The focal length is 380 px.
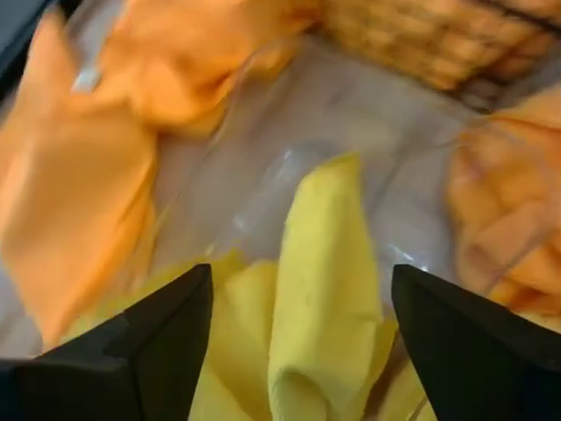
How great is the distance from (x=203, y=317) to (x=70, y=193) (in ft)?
0.791

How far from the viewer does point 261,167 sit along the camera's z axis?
303 mm

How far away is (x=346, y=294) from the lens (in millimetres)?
208

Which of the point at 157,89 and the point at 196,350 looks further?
the point at 157,89

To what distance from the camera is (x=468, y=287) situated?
25.0 cm

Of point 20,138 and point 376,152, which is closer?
point 376,152

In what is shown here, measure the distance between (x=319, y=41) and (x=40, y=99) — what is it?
248mm

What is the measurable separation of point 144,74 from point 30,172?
0.392 feet

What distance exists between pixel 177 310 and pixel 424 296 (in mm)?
55

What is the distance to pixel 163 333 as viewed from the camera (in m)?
0.068

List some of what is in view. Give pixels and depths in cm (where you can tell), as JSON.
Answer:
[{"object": "yellow towel", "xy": [321, 263], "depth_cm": 20.2}, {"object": "clear plastic basket", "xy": [244, 188]}]

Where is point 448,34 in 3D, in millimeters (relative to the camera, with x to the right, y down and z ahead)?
(116, -121, 264)

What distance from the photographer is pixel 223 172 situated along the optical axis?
30.5cm

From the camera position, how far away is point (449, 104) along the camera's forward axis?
0.293 metres

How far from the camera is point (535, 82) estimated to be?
0.945 ft

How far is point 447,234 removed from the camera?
10.71 inches

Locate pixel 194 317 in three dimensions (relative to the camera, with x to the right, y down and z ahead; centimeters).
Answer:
(-2.0, 2.4, 8.5)

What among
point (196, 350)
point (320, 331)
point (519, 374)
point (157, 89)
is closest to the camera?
point (519, 374)
